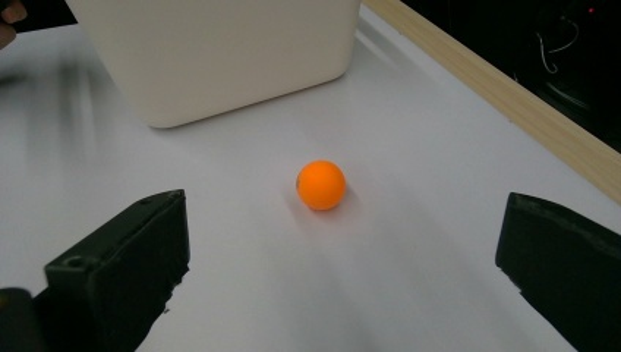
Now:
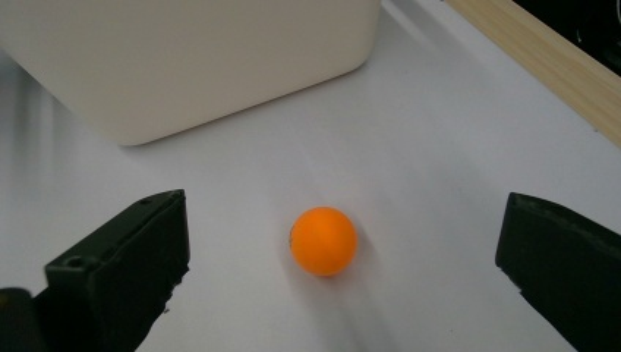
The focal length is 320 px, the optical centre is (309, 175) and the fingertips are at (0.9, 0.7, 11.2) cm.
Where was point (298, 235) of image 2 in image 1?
[303, 178]
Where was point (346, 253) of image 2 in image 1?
[338, 190]
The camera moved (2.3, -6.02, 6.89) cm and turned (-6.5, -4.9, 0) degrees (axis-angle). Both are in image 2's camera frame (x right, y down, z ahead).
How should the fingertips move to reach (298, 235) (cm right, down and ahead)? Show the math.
Same point in image 1: (303, 178)
Lens distortion: small
Corrected for the turn = (303, 178) rotated by (6.5, 4.9, 0) degrees = (330, 142)
Parallax in y = 142 - 235 = -93 px
Pixels from centre = 142 - 175 = -33 px
Depth = (focal length · move down - pixels from centre · move ahead) / parallax = (320 · (-6.02) - (-33) · 6.89) / (-93) = (-1926.4 - (-227.37)) / (-93) = -1699.03 / (-93) = 18.3 cm
Right of the camera = (x - centre x) · depth / focal length = (298 - 309) · 18.3 / 320 = -0.6 cm
Down from the camera = (y - centre y) · depth / focal length = (235 - 175) · 18.3 / 320 = 3.4 cm
From the fingertips = (right, down, depth) - fingertips = (-0.6, 3.4, 18.3) - (0.9, 0.7, 11.2) = (-1.5, 2.7, 7.1) cm
Between the fingers? no
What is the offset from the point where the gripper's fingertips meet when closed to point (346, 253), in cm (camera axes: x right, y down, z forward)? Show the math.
Same point in image 1: (338, 190)
Lens distortion: small
Corrected for the turn = (338, 190) rotated by (6.5, 4.9, 0) degrees = (366, 154)
Parallax in y = 154 - 253 = -99 px
Pixels from centre = 154 - 175 = -21 px
Depth = (focal length · move down - pixels from centre · move ahead) / parallax = (320 · (-6.02) - (-21) · 6.89) / (-99) = (-1926.4 - (-144.69)) / (-99) = -1781.71 / (-99) = 18.0 cm
Right of the camera = (x - centre x) · depth / focal length = (346 - 309) · 18.0 / 320 = 2.1 cm
Down from the camera = (y - centre y) · depth / focal length = (253 - 175) · 18.0 / 320 = 4.4 cm
From the fingertips = (right, down, depth) - fingertips = (2.1, 4.4, 18.0) - (0.9, 0.7, 11.2) = (1.2, 3.7, 6.8) cm
Between the fingers? no
